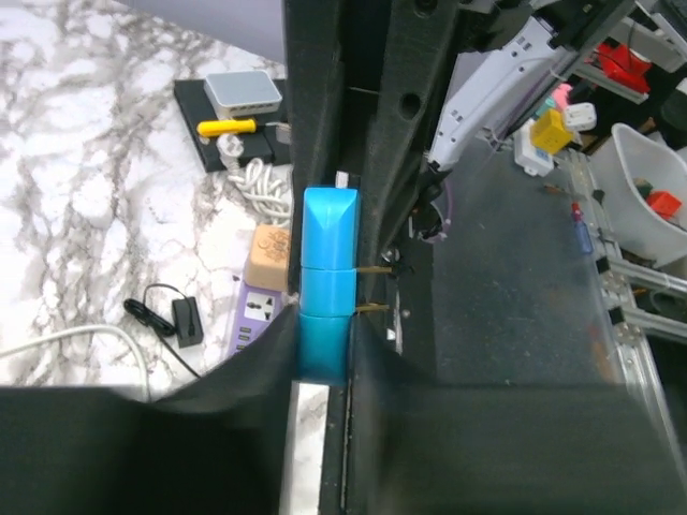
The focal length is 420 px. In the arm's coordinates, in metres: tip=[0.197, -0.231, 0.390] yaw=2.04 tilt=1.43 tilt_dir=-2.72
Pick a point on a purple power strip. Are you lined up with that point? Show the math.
Purple power strip: pixel (259, 306)
Where the gripper would land, going straight down: (327, 315)
Offset right in the picture ~ 0.020 m (measured parallel to the ground, though from here the point appears left of the landing spot)
Offset up in the picture ~ 0.160 m
Picture right, in the arm's axes = (cos(yaw), sin(yaw)) = (cos(2.04), sin(2.04)) = (-0.452, 0.892)
Picture up, in the arm's axes = (-sin(yaw), cos(yaw)) = (-0.892, -0.452)
Move = offset right * picture right + offset up * picture up = 0.020 * (-0.452, 0.892) + 0.160 * (-0.892, -0.452) = (-0.152, -0.054) m
Target = tip + move = (0.197, -0.231) + (-0.152, -0.054) = (0.045, -0.285) m
Distance to move = sqrt((-0.152)**2 + (-0.054)**2) = 0.161 m
Lined up (within 0.02 m)? 0.161 >= 0.02, so no
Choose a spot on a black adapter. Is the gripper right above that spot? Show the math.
Black adapter: pixel (185, 308)
Where the gripper would land, going straight down: (327, 315)
Offset right in the picture ~ -0.063 m
Offset up in the picture ~ 0.141 m
Picture right, in the arm's axes = (cos(yaw), sin(yaw)) = (cos(2.04), sin(2.04)) = (-0.452, 0.892)
Picture up, in the arm's axes = (-sin(yaw), cos(yaw)) = (-0.892, -0.452)
Move = offset right * picture right + offset up * picture up = -0.063 * (-0.452, 0.892) + 0.141 * (-0.892, -0.452) = (-0.097, -0.120) m
Target = tip + move = (0.197, -0.231) + (-0.097, -0.120) = (0.100, -0.351) m
Distance to move = sqrt((-0.097)**2 + (-0.120)**2) = 0.154 m
Lined up (within 0.02 m)? 0.154 >= 0.02, so no
